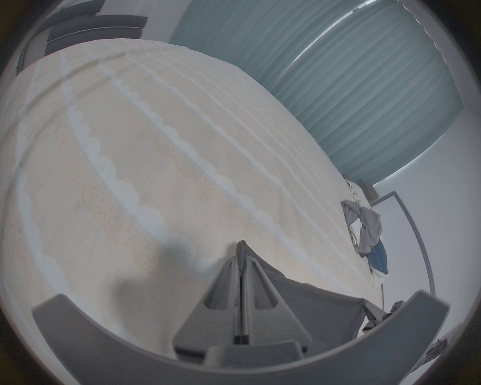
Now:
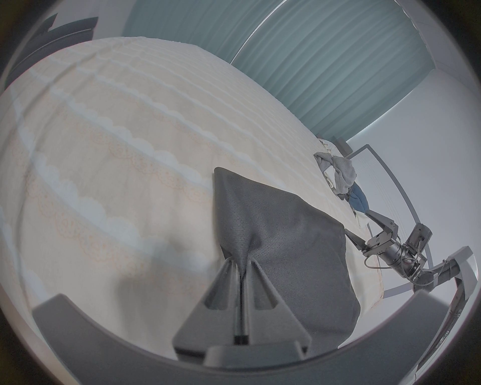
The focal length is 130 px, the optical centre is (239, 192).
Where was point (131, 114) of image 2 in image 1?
[127, 140]
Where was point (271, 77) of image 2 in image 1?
[307, 109]
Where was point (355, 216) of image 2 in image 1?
[371, 274]
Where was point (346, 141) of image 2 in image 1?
[373, 185]
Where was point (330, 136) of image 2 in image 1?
[357, 178]
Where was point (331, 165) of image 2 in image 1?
[358, 218]
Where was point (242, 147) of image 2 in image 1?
[265, 203]
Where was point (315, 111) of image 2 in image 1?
[346, 150]
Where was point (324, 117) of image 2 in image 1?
[354, 158]
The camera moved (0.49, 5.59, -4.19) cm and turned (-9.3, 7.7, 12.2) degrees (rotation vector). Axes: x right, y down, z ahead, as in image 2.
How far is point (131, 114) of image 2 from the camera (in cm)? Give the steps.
Match in image 1: (127, 140)
Lens distortion: too large to triangulate
Depth: about 11.2 cm
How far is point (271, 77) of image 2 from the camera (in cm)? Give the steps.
Match in image 1: (307, 109)
Lens distortion: too large to triangulate
Depth: about 104.5 cm
